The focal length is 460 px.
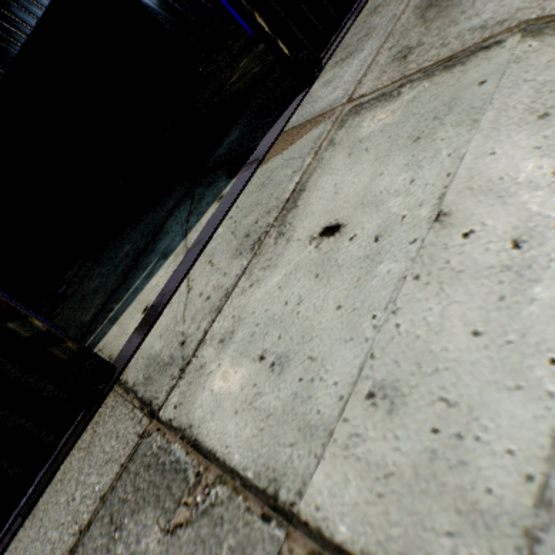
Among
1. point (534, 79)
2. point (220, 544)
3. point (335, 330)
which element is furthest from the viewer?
point (534, 79)

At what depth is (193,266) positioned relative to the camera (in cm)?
641

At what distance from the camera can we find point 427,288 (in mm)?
3231

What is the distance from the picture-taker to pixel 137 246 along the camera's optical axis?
377 inches

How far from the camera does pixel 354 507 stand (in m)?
2.66

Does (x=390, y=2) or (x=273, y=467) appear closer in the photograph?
(x=273, y=467)

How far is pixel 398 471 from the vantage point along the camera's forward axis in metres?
2.67

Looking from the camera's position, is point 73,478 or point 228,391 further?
point 73,478

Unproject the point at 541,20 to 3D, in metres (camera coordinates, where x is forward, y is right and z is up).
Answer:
(4.25, 2.28, 2.26)

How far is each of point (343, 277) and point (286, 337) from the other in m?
0.68

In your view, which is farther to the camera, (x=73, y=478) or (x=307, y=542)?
(x=73, y=478)

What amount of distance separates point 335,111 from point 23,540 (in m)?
6.45

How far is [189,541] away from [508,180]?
11.1ft

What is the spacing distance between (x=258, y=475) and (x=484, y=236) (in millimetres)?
2211

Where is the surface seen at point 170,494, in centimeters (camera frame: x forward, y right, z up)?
(365, -87, -173)

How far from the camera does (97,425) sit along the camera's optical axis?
5372mm

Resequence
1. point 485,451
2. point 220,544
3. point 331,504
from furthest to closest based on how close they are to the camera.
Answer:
point 220,544 → point 331,504 → point 485,451

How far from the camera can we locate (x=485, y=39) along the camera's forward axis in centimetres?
465

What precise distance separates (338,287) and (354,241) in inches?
19.3

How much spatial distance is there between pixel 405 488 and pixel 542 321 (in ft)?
3.95

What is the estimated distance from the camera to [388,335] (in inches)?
124

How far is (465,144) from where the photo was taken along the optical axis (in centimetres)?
383

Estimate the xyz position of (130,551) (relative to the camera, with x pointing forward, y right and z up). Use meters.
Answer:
(3.55, -1.16, -2.14)
